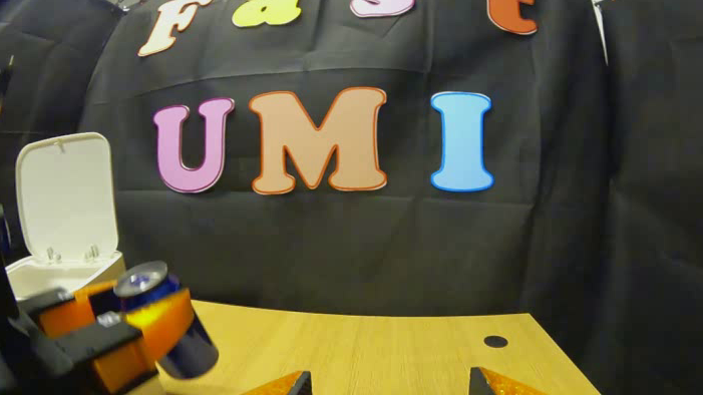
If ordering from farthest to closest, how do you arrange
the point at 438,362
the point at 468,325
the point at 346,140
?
the point at 346,140
the point at 468,325
the point at 438,362

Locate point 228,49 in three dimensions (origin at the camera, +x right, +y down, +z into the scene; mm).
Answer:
(-381, -535, 881)

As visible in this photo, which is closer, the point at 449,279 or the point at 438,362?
the point at 438,362

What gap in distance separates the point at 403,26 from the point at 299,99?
36.9cm

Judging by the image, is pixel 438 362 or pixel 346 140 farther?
pixel 346 140

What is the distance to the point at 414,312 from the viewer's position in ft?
2.585

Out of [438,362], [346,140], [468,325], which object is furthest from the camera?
[346,140]

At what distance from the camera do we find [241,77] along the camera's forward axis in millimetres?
864

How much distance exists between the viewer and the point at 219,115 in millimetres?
865

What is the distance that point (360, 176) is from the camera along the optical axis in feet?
2.650

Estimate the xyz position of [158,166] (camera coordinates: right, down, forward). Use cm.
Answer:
(-58.7, -13.4, 89.0)

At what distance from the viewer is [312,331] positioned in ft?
2.197

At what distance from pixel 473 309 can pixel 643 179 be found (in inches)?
24.56

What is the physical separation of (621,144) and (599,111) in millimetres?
125

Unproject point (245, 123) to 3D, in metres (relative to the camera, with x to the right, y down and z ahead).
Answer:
(-0.287, -0.237, 0.853)

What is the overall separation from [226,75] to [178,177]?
0.363 meters

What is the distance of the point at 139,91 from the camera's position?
3.020 feet

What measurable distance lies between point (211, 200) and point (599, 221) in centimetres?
107.0

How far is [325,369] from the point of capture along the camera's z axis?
1.708 ft

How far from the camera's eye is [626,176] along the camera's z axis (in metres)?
0.685

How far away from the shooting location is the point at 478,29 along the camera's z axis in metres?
0.775

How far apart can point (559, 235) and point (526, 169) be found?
0.213 meters

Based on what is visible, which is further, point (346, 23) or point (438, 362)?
point (346, 23)
